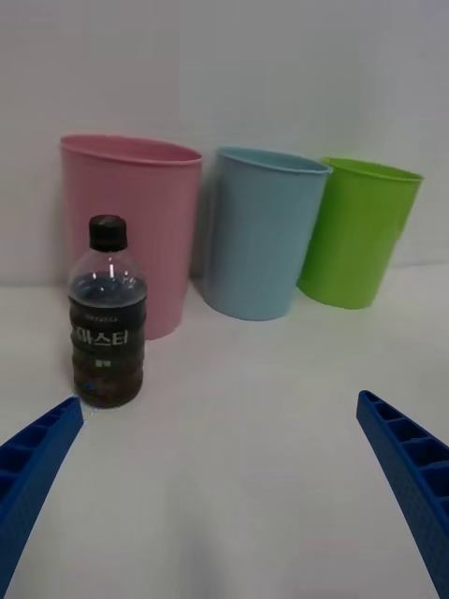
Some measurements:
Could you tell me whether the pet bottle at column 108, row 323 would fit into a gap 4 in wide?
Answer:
yes
